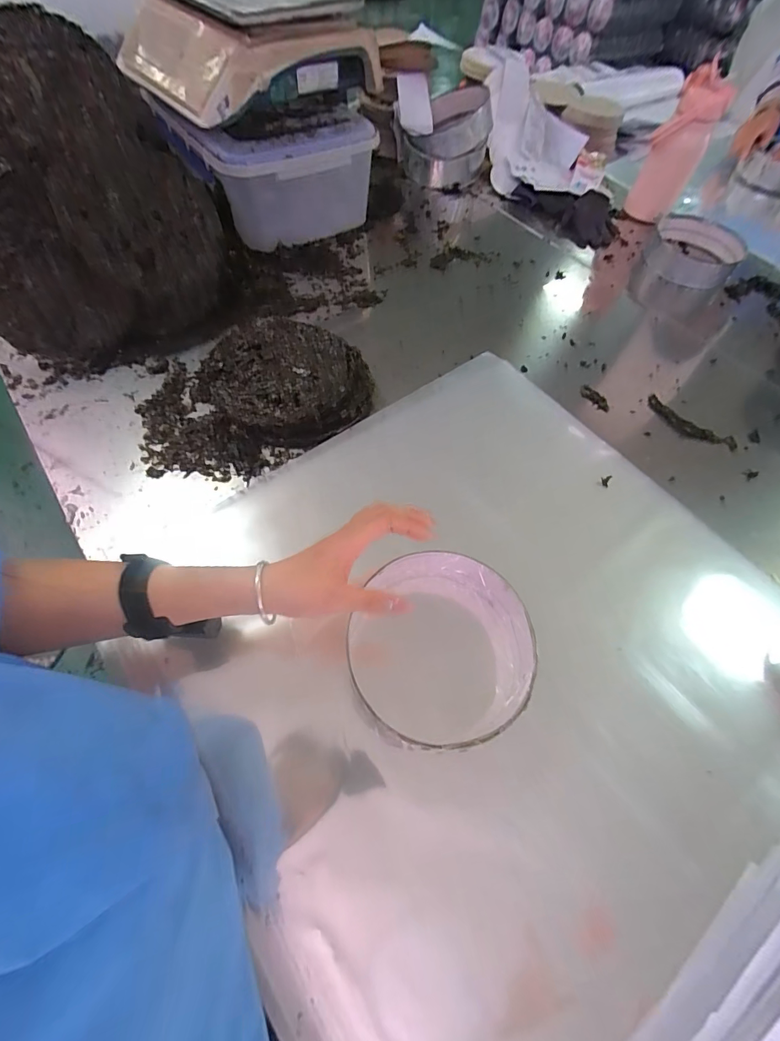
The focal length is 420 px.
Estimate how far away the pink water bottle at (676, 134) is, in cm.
82.8
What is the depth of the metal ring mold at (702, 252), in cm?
83.4
